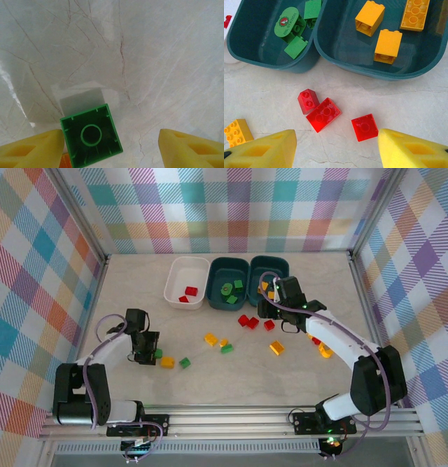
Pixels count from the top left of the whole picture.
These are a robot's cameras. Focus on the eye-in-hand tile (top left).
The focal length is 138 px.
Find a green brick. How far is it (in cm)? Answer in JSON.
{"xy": [92, 136], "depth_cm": 9.1}
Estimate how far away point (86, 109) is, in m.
0.099
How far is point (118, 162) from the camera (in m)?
0.148
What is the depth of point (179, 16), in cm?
8.4
